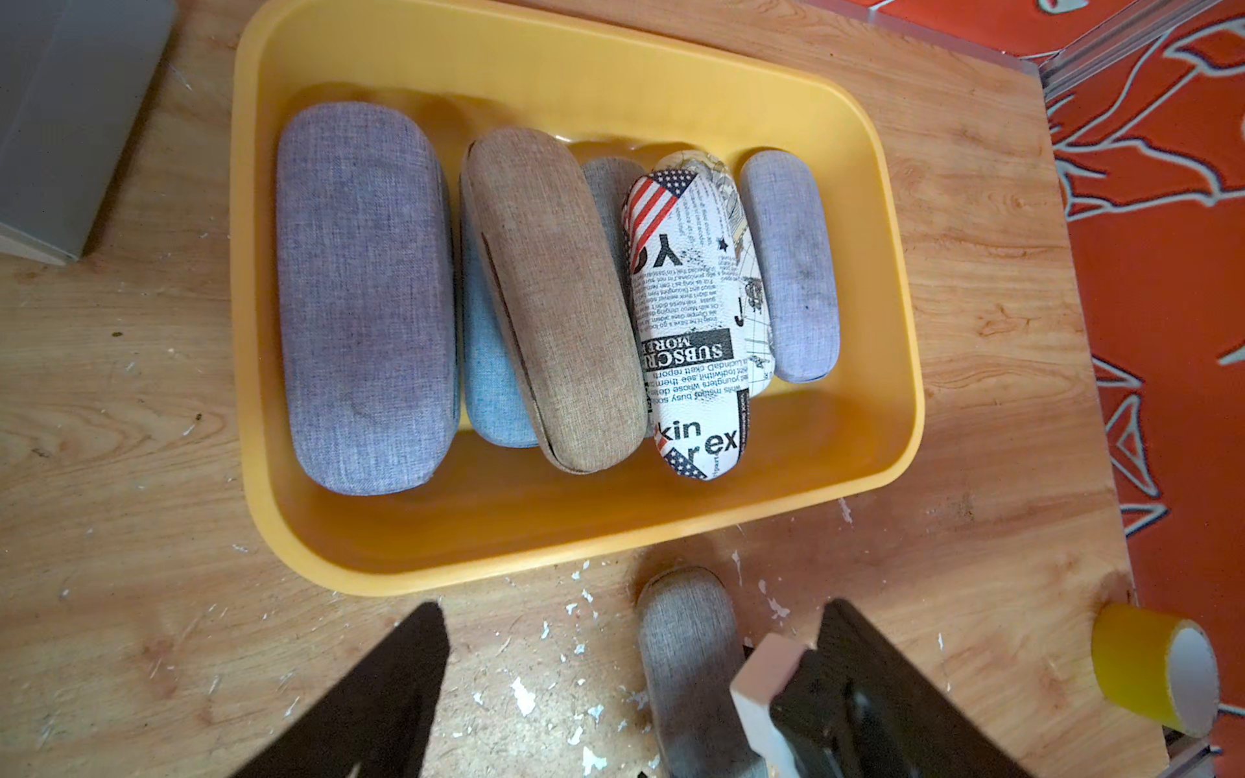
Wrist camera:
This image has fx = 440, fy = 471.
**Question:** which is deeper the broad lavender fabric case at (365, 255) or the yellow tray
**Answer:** The yellow tray.

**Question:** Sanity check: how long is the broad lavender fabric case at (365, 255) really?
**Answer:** 6.2 inches.

